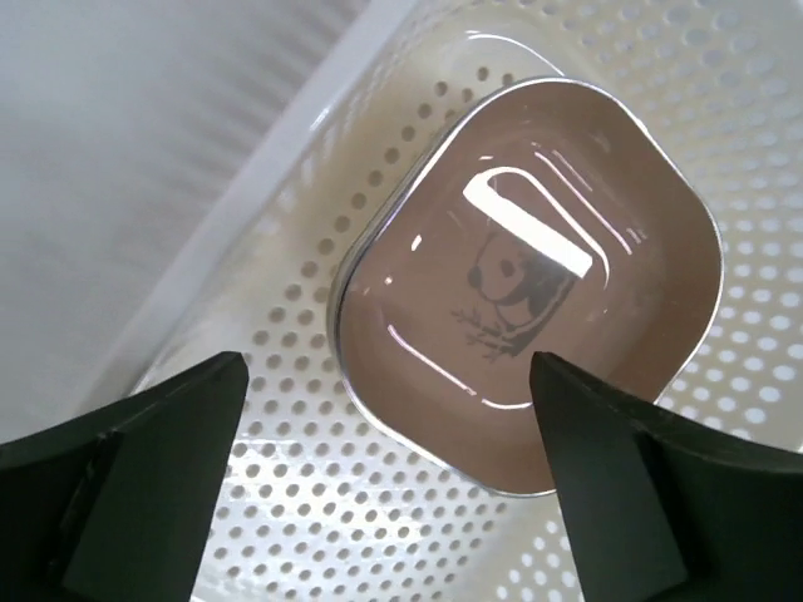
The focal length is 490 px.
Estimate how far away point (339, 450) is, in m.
0.230
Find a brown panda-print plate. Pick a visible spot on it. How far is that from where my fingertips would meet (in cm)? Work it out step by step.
Where the fingertips would meet: at (385, 361), depth ≈ 14.9 cm
Brown panda-print plate: at (545, 231), depth ≈ 21.1 cm
Ahead = object depth - fingertip depth = 21.1 - 14.9 = 6.2 cm
Right of the fingertips ≈ 6.6 cm
Down from the fingertips ≈ -4.9 cm
Distance = √(ahead² + right² + down²) = √(6.2² + 6.6² + (-4.9)²) = 10.3 cm
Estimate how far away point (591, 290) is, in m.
0.223
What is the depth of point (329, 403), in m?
0.224
